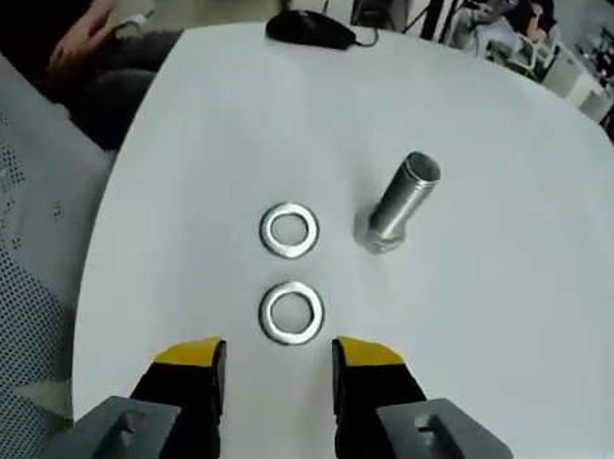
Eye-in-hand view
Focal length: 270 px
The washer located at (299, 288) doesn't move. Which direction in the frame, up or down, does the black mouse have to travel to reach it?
down
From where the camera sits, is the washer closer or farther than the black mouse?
closer
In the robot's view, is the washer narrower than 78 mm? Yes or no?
Yes.
